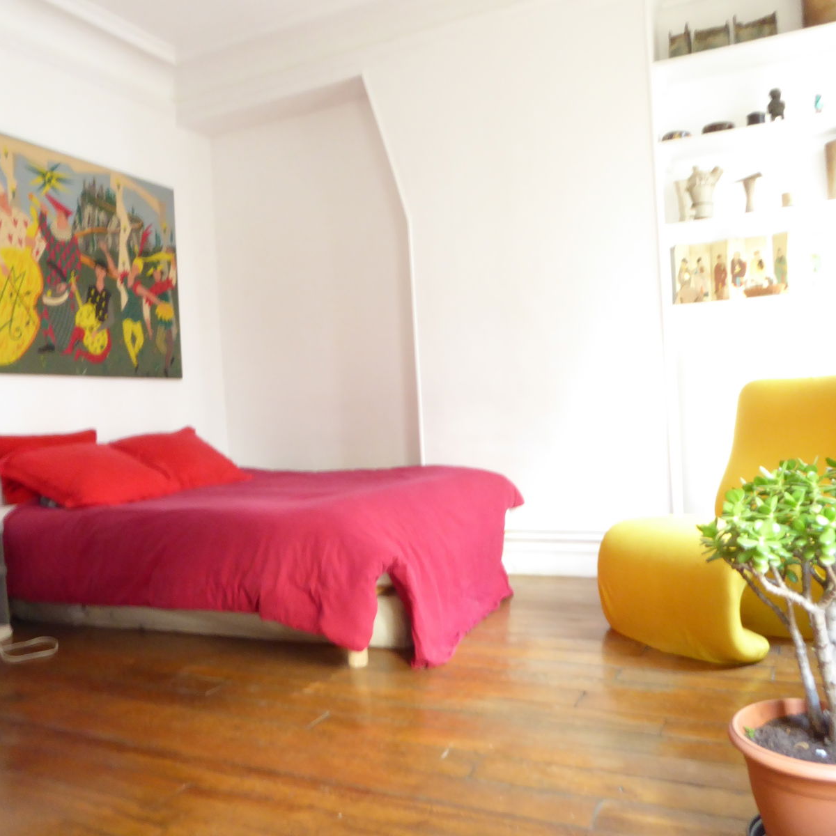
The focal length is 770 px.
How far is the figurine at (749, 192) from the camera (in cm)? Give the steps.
Edge pixels: (754, 173), (746, 212)
Actual size ~ 17.9 cm
Apparent size = sqrt((754 - 746)**2 + (212 - 173)**2) = 40 px
Distance from the camera = focal length * actual size / apparent size = 770 * 17.9 / 40 = 344.6 cm
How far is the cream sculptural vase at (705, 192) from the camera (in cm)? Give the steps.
Edge pixels: (714, 167), (703, 219)
Actual size ~ 23.8 cm
Apparent size = sqrt((714 - 703)**2 + (219 - 167)**2) = 53 px
Distance from the camera = focal length * actual size / apparent size = 770 * 23.8 / 53 = 345.8 cm
